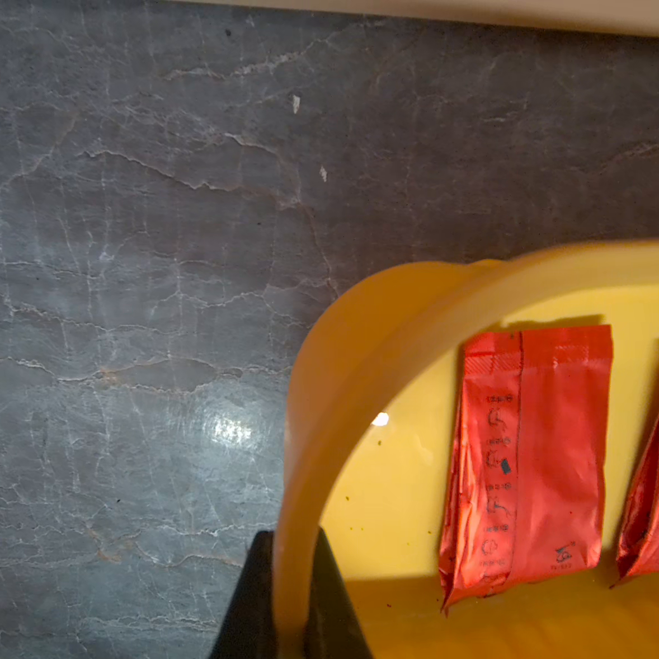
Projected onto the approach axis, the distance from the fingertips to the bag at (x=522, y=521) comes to 3.0 centimetres.
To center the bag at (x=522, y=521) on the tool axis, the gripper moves 8.4 centimetres right and 3.0 centimetres down.
